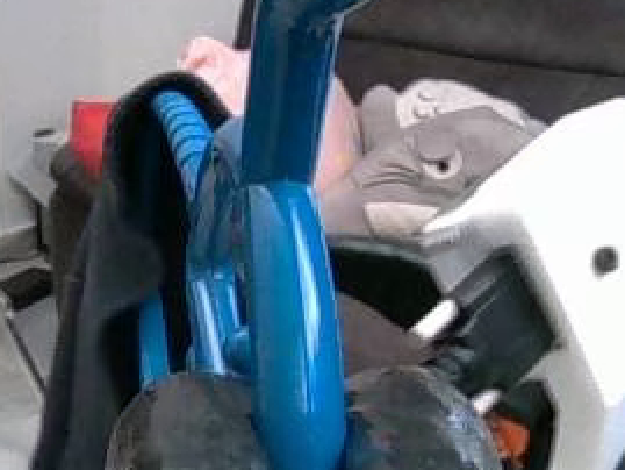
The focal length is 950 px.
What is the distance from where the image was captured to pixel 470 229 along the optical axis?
0.164 meters

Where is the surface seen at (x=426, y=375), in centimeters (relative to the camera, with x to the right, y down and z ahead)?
(1.1, 1.3, 8.8)

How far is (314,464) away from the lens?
8.0cm

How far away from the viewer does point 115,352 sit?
179mm

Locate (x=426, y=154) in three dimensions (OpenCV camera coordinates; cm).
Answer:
(17.7, -12.1, 153.2)

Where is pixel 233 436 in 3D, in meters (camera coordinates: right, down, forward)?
(-0.007, 0.017, 0.078)

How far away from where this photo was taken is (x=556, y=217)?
16.3 cm

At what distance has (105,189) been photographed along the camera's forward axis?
0.191 m

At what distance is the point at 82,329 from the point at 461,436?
0.119 meters

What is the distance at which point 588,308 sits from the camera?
0.555 feet

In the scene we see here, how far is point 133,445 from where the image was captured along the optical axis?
0.077 m

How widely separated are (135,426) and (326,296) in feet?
0.073

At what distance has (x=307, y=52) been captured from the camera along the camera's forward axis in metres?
0.093

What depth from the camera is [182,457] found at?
0.238 ft
